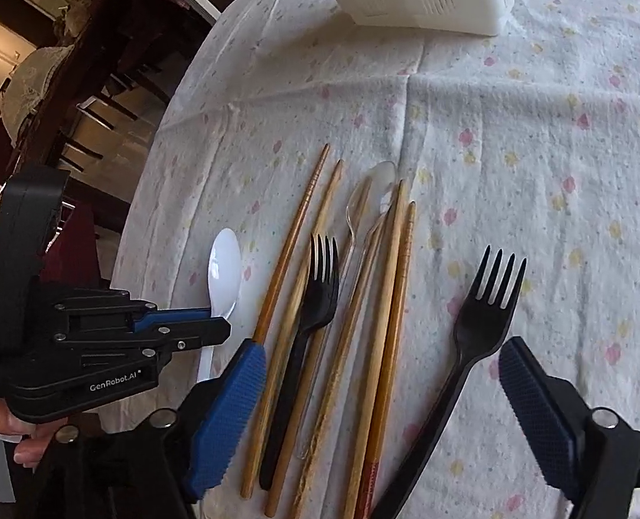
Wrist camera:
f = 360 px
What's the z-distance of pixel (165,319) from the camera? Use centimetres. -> 21.1 cm
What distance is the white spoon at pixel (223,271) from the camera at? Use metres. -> 0.254 m
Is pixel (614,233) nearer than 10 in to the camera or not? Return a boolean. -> True
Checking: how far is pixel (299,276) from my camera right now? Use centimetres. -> 22.9 cm
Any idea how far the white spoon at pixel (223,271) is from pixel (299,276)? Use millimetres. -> 61 mm
